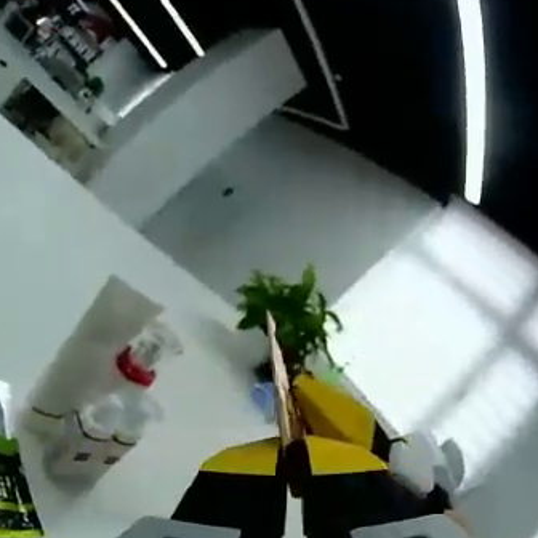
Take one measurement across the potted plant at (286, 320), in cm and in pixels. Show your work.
Actual size: about 33.5 cm
Endpoints: (264, 274), (306, 360)
Size in pixels = sqrt((306 - 264)^2 + (360 - 274)^2) = 96 px
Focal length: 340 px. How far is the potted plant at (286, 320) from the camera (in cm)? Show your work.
Depth = focal length * actual size / size in pixels = 340 * 33.5 / 96 = 118.6 cm
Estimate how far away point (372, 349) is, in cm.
236.1
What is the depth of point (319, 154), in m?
3.22
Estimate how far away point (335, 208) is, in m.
2.90
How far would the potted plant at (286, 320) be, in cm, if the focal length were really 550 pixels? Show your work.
Depth = focal length * actual size / size in pixels = 550 * 33.5 / 96 = 191.9 cm
